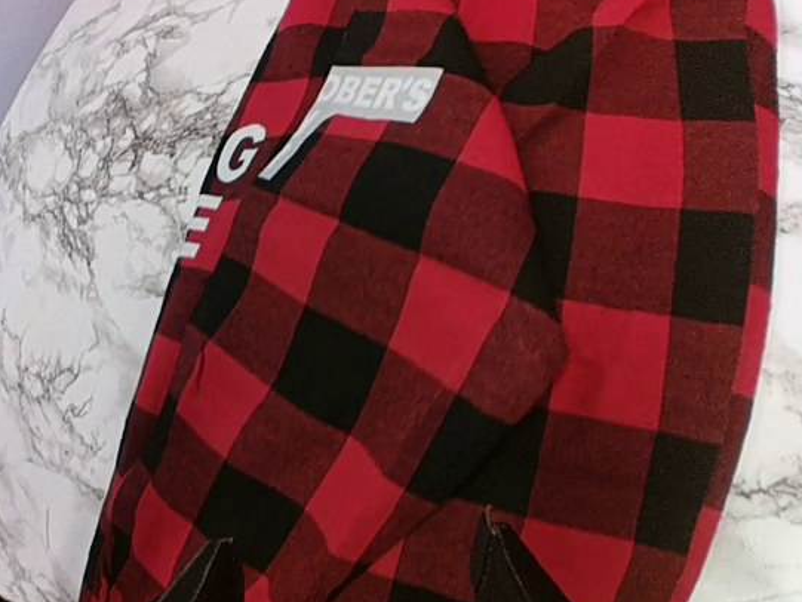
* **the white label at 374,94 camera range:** 21.5 cm.
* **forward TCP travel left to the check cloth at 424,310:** 9.4 cm.
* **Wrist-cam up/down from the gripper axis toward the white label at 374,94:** Up.
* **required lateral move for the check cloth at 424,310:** Right.
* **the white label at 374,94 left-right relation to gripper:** Right.
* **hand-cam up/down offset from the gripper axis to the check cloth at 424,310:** 1.0 cm up.
